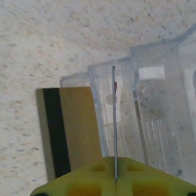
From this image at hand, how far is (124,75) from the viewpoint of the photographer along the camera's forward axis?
6.63 inches

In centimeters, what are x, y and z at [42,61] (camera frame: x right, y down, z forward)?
(-4.4, -3.0, 18.2)

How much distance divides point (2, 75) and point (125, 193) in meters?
0.159

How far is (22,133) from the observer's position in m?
0.186

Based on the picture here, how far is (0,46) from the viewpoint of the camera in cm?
19.0

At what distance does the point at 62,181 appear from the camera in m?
0.072

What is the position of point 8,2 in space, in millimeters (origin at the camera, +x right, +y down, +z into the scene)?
(-75, -81, 189)

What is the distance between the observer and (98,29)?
17.3cm

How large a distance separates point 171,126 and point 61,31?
11.1 cm

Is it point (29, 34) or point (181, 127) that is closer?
point (181, 127)

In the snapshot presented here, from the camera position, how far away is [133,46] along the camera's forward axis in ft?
0.548

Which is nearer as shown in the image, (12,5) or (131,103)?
(131,103)

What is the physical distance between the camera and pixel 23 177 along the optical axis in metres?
0.186

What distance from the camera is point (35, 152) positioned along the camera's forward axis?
0.184 meters

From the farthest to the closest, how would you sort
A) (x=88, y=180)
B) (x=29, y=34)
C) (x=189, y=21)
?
(x=29, y=34) > (x=189, y=21) > (x=88, y=180)

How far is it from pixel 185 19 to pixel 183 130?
8.1 centimetres
